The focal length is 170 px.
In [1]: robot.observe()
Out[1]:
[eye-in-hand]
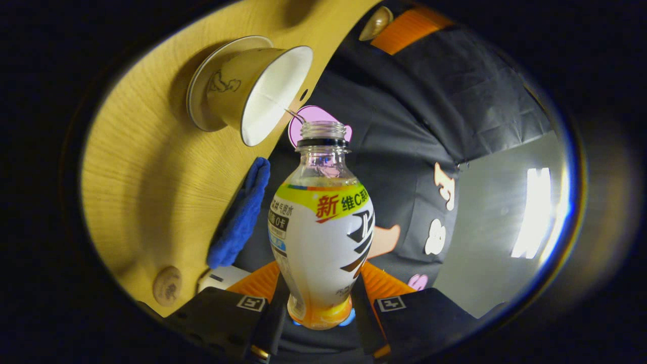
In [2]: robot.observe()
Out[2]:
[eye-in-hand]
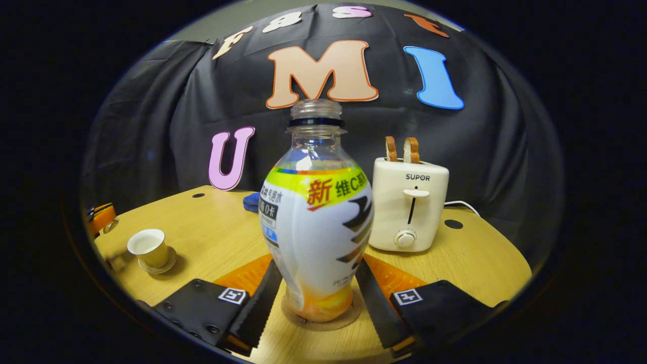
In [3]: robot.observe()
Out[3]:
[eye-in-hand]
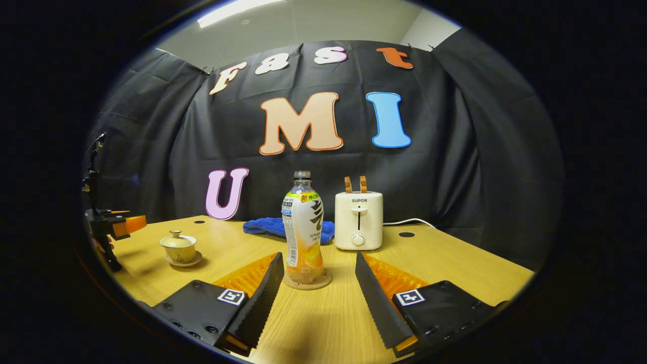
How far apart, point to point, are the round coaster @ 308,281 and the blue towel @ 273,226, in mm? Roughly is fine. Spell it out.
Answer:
two hundred ninety-five millimetres
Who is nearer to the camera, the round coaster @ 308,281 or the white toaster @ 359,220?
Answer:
the round coaster
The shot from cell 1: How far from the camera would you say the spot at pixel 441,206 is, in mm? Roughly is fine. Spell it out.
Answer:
eight hundred sixty-four millimetres
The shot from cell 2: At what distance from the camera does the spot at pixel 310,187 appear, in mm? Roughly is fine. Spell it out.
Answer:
sixty-seven millimetres
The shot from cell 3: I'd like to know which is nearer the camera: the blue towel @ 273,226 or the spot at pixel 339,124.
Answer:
the blue towel @ 273,226
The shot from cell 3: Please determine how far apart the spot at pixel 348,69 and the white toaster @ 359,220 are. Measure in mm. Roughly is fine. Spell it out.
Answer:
seven hundred eighty-five millimetres
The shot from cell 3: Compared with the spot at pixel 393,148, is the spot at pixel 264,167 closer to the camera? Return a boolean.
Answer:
false
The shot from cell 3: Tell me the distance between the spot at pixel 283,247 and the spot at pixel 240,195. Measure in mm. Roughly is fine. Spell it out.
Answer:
four hundred forty-three millimetres
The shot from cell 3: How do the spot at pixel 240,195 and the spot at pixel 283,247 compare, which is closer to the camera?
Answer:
the spot at pixel 283,247
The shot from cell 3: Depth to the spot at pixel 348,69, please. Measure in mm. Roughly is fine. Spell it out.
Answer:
five hundred ninety-seven millimetres
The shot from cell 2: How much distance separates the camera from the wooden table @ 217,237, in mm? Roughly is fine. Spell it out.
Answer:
two hundred sixty-three millimetres
